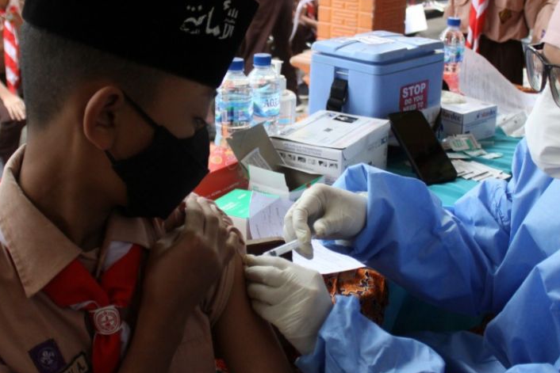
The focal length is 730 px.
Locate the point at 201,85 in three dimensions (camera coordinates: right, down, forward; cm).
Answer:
(-13, -17, 123)

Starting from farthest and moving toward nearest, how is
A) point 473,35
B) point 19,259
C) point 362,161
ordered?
point 473,35
point 362,161
point 19,259

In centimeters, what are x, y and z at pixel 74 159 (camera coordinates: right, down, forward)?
(-34, -4, 120)

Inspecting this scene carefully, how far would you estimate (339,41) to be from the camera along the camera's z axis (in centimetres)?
272

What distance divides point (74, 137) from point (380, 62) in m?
1.50

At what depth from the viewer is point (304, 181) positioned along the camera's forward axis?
228 cm

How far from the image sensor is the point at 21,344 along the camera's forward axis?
117 cm

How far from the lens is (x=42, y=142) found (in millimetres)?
1210

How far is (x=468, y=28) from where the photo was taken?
4.63m

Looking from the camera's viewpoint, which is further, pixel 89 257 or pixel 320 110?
pixel 320 110

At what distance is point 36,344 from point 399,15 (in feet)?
13.7

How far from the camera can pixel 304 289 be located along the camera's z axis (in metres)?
1.39

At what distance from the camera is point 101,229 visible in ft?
4.32

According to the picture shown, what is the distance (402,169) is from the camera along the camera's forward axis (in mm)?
2519

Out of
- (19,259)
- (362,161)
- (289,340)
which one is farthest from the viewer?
(362,161)

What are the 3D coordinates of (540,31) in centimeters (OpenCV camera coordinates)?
(142, -85, 398)

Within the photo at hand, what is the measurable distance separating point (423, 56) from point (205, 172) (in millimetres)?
1530

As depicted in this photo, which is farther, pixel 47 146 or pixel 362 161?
pixel 362 161

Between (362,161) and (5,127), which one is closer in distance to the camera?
(362,161)

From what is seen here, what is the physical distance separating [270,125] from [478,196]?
2.80 ft

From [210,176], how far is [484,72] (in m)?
1.60

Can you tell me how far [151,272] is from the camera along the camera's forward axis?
125 centimetres

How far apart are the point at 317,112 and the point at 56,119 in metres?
1.46
